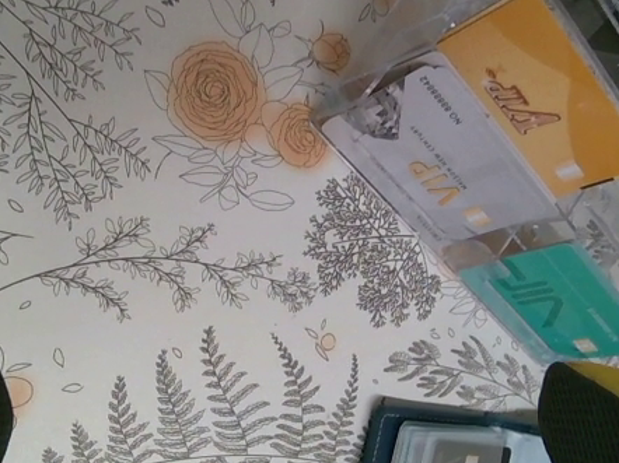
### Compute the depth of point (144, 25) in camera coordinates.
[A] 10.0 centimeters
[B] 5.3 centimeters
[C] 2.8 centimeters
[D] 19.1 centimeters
D

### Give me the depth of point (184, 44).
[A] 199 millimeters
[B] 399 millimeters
A

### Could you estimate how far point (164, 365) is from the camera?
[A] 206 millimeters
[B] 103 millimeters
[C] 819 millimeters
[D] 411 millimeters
A

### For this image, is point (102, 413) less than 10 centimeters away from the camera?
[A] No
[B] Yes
A

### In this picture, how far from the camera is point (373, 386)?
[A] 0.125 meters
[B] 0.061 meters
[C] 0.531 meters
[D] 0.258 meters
D

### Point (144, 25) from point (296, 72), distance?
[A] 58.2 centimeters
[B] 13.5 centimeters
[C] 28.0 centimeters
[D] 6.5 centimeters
D

